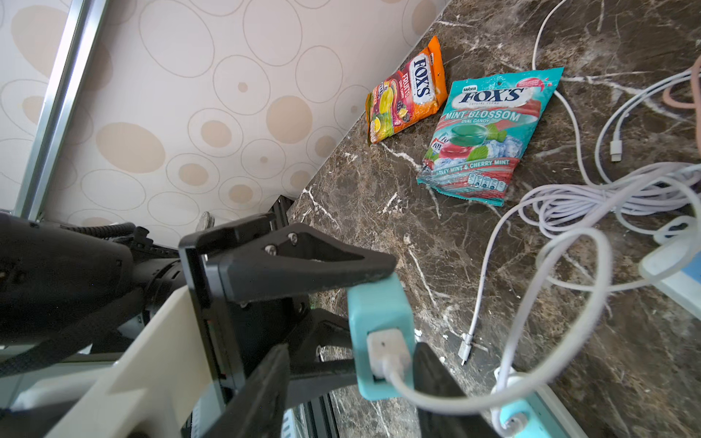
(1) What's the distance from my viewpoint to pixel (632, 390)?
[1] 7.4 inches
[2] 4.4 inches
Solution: 1
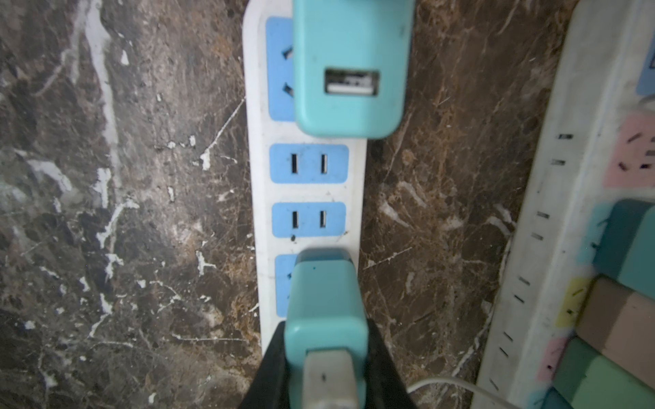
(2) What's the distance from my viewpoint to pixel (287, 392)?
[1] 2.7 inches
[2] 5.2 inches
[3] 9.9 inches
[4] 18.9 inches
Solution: 1
